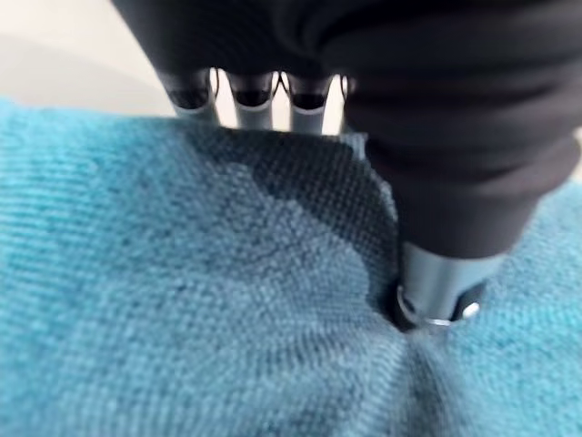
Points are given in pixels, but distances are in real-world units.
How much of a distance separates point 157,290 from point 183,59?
67mm

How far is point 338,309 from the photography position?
0.314 ft

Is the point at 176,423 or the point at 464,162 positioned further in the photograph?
the point at 176,423

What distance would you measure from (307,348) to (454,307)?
49 mm

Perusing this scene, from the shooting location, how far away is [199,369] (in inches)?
3.14

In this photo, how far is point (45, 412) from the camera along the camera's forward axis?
70 mm

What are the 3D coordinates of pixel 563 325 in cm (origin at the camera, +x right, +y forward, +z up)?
(10.1, 10.4, -3.7)

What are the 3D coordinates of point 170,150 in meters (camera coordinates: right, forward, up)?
(-0.046, 0.100, 0.028)

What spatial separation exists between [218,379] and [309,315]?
3.3 centimetres

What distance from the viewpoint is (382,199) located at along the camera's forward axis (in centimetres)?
11.0

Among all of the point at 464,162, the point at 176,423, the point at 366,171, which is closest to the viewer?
the point at 464,162

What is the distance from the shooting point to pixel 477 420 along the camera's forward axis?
0.285 feet

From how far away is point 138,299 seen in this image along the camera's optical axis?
3.26 inches

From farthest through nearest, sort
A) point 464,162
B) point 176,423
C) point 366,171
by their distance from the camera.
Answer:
1. point 366,171
2. point 176,423
3. point 464,162

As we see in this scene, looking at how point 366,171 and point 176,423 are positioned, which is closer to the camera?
point 176,423

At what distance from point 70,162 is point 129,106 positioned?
6.4cm

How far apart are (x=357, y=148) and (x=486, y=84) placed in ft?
0.226

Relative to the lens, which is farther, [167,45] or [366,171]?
[366,171]

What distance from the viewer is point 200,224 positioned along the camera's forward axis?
0.094 m

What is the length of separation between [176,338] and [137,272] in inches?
0.94

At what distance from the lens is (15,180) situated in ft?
0.289

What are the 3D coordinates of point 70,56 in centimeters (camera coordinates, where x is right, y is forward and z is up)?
(-11.4, 13.7, 8.6)

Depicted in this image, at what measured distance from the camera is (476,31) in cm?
3.8
